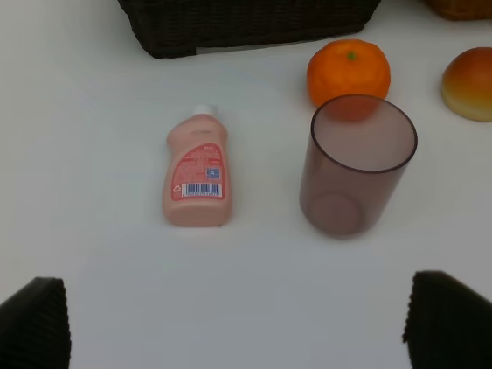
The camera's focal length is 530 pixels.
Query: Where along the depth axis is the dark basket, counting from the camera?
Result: 514 millimetres
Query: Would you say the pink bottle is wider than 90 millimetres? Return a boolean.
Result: false
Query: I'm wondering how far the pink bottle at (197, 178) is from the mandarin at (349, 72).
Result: 164 millimetres
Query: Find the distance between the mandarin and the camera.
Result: 458 millimetres
